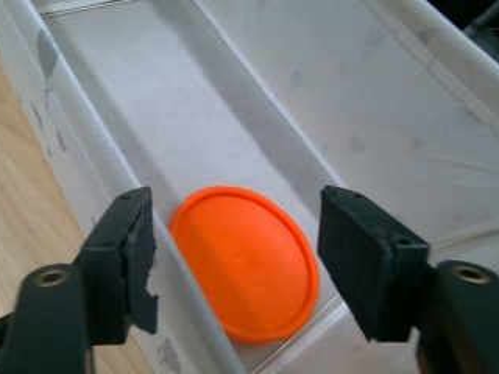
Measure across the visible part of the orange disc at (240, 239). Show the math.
Physical span ≈ 15.0 cm
Edge pixels: (211, 188), (293, 333)
Apparent span = √((293 - 211)² + (333 - 188)²) = 167 px
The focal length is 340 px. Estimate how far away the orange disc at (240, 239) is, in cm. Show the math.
Distance = focal length · physical span / apparent span = 340 · 15.0 / 167 = 30.5 cm
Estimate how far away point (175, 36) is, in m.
0.434
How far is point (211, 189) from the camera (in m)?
0.334
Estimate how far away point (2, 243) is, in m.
0.282
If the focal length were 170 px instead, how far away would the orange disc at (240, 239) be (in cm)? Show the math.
Distance = focal length · physical span / apparent span = 170 · 15.0 / 167 = 15.3 cm
